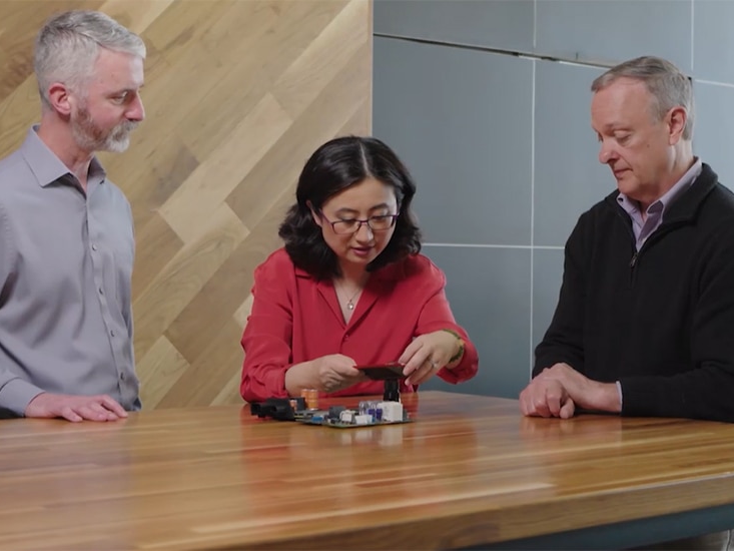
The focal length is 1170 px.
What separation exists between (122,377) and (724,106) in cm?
375

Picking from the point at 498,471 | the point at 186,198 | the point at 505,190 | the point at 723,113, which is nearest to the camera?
the point at 498,471

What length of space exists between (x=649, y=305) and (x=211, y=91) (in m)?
1.80

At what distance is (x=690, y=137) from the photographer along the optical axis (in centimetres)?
268

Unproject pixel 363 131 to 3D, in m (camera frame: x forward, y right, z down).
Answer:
(4.22, -0.01, -0.52)

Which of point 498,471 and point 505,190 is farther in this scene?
point 505,190

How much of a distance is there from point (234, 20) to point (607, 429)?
7.10ft

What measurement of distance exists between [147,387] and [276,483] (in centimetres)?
218

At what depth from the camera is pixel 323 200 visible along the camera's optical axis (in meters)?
2.80

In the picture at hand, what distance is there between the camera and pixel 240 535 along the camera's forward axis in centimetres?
127

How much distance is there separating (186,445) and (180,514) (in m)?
0.61

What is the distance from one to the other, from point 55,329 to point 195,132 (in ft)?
4.24

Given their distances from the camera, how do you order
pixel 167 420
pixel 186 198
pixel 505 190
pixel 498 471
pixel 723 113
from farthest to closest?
pixel 723 113
pixel 505 190
pixel 186 198
pixel 167 420
pixel 498 471

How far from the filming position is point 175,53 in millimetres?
3731

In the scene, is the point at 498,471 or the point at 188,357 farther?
the point at 188,357

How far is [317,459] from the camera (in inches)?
72.1

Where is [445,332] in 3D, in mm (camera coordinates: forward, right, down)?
(2682, 179, 130)

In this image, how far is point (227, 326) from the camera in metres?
3.87

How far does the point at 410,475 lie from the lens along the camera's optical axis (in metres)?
1.68

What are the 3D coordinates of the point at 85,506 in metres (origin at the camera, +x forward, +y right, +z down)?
(1.42, -0.34, 0.28)

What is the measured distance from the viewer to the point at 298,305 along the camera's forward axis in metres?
2.85

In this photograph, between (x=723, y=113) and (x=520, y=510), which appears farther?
(x=723, y=113)

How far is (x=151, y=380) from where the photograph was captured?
3.72 meters
